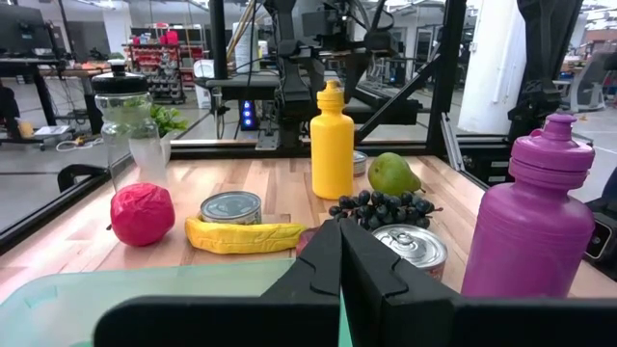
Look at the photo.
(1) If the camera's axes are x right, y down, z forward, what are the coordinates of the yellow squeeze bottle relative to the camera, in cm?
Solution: (3.1, -8.2, 49.4)
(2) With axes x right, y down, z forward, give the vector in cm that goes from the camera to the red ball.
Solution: (-20.7, 3.6, 38.0)
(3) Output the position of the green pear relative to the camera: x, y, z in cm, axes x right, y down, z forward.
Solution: (13.7, 0.3, 52.5)
